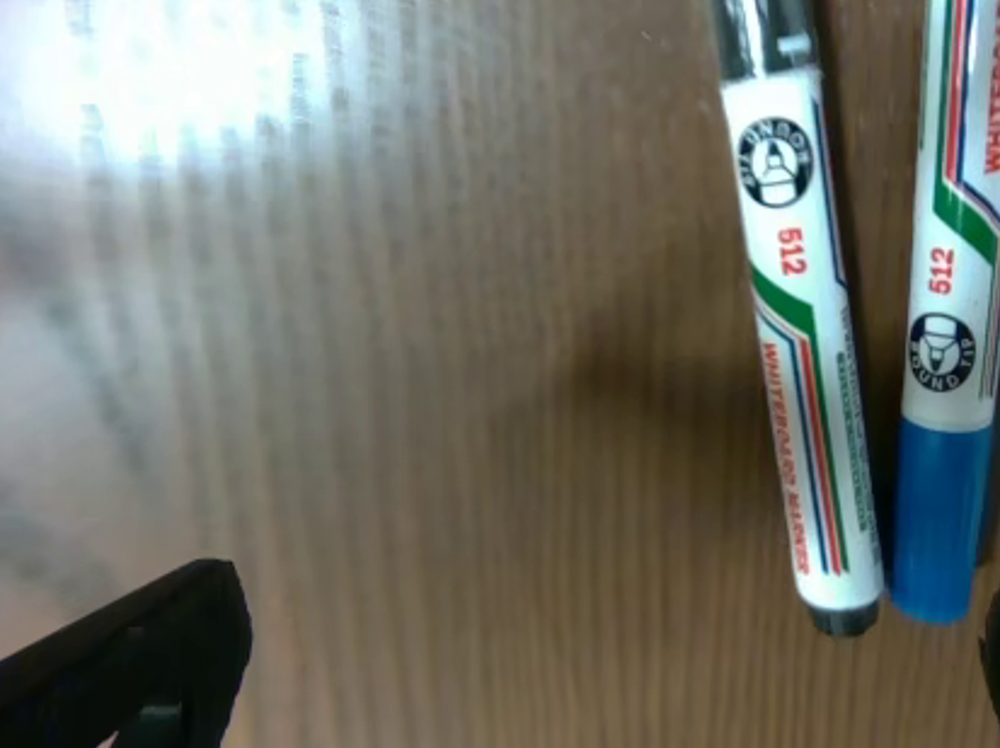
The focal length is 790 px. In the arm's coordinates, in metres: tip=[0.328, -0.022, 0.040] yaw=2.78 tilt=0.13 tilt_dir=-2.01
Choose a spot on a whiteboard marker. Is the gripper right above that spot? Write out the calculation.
Whiteboard marker: at (766, 39)
Going straight down, the gripper lands at: (601, 418)
Error right in the image ≈ 0.023 m
Error up in the image ≈ 0.065 m
Image right, in the arm's axes = (cos(yaw), sin(yaw)) = (cos(2.78), sin(2.78)) = (-0.935, 0.354)
Image up, in the arm's axes = (-sin(yaw), cos(yaw)) = (-0.354, -0.935)
Move = error right × image right + error up × image up = 0.023 × (-0.935, 0.354) + 0.065 × (-0.354, -0.935) = (-0.045, -0.053) m
Target = tip + move = (0.328, -0.022) + (-0.045, -0.053) = (0.283, -0.075) m
Distance to move = √((-0.045)² + (-0.053)²) = 0.070 m
Lined up (within 0.02 m)? 0.070 ≥ 0.02, so no
